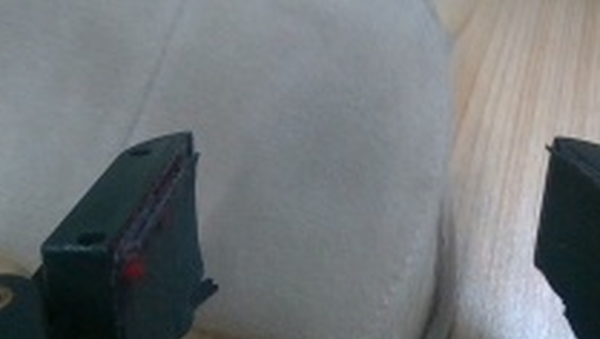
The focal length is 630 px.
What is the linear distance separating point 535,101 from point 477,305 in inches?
2.15

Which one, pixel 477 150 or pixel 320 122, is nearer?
pixel 320 122

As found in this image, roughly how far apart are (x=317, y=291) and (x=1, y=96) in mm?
66

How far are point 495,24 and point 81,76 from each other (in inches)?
4.08

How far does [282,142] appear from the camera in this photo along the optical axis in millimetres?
105

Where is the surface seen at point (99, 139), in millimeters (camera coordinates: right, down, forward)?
(-35, -5, 108)

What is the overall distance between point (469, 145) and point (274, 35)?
0.172 feet

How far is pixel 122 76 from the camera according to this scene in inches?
4.39

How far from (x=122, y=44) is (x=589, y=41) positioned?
0.379 ft

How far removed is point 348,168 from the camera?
0.342ft

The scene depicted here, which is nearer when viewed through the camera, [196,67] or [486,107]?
[196,67]

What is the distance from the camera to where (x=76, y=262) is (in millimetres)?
64

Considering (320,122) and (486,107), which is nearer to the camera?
(320,122)

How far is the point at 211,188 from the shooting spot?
0.338ft

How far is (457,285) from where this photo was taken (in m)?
0.123

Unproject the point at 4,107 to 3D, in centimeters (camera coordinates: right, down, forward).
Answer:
(-5.2, -1.1, 11.1)

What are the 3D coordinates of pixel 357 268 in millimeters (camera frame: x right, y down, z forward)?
(9, 15, 97)

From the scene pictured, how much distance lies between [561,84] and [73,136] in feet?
0.366

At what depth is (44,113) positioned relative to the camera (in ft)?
0.362

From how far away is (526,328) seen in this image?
0.386ft

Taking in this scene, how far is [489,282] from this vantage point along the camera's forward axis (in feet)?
0.403
